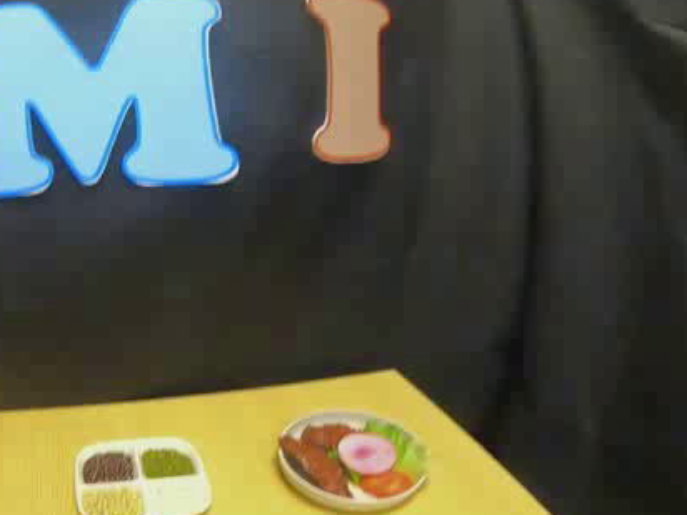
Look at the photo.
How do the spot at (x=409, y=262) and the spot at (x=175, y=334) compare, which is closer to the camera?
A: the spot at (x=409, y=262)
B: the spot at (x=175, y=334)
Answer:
B: the spot at (x=175, y=334)
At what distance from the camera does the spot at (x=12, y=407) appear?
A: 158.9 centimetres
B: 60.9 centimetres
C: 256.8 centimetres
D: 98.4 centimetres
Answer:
B: 60.9 centimetres
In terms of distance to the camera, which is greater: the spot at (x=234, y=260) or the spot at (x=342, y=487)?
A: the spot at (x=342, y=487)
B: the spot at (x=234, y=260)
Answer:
B: the spot at (x=234, y=260)
